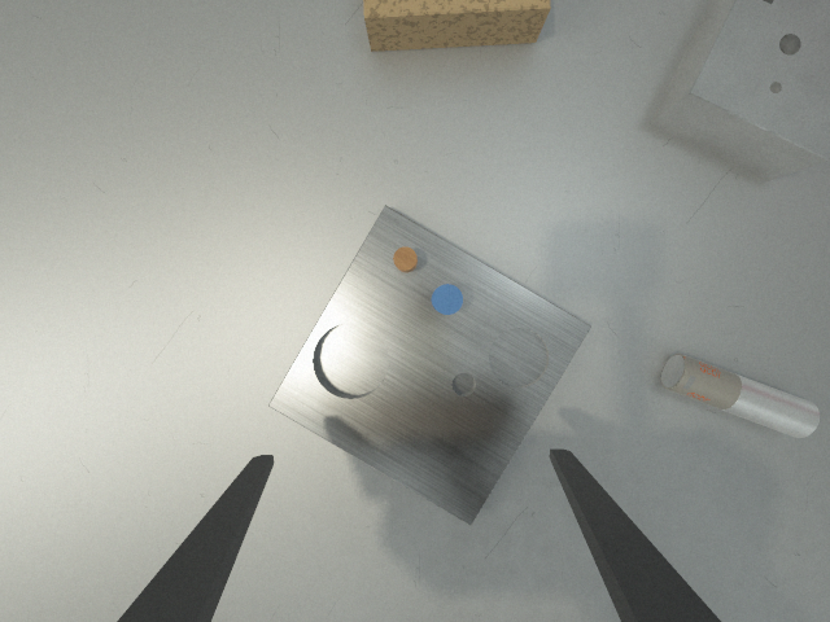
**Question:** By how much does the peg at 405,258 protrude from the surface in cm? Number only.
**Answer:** 1.5

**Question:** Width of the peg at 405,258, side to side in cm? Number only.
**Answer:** 1.1

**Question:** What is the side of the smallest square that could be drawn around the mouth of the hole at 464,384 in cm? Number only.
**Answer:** 1.1

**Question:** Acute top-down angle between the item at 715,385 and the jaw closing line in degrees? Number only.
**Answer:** 21

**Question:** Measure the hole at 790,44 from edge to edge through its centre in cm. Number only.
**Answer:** 0.9

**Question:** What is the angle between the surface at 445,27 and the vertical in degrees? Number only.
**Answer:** 0

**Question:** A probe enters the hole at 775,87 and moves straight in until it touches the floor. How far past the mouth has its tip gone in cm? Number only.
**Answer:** 0.3

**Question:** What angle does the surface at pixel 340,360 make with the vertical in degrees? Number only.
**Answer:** 90

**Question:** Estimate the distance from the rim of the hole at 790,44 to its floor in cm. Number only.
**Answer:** 0.8

